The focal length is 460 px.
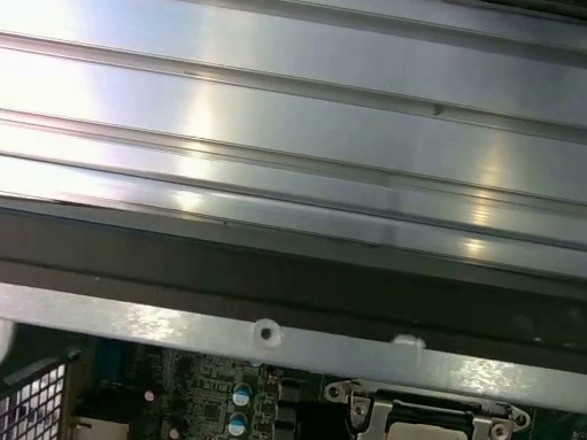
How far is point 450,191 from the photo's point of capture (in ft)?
0.82

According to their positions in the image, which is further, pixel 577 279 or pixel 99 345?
pixel 577 279

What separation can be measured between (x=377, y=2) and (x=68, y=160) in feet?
0.61

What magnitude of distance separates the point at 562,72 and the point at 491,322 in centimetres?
22.9

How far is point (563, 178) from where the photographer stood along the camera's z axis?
24.9 centimetres

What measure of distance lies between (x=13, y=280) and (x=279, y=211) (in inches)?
7.18

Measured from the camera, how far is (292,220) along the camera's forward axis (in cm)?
25.1

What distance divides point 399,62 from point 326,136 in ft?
0.18

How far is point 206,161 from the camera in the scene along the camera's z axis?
250 millimetres

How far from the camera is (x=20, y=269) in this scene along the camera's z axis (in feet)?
0.24

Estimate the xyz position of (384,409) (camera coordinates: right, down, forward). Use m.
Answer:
(0.044, 0.092, 0.215)

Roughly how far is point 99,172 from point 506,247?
22.7 centimetres

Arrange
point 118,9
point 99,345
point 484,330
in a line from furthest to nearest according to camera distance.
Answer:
point 118,9 → point 99,345 → point 484,330

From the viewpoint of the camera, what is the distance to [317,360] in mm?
73

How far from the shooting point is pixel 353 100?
249mm

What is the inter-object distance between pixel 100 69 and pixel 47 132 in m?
0.04

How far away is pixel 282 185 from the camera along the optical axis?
0.822 ft

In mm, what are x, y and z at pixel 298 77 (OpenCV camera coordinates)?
(2, -76, 247)

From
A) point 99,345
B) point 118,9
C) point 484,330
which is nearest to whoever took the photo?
point 484,330

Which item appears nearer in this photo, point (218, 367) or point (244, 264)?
point (244, 264)

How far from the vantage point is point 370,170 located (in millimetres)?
251

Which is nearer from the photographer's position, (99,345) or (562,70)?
(99,345)

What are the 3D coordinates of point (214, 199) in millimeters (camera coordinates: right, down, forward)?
(-43, -11, 250)
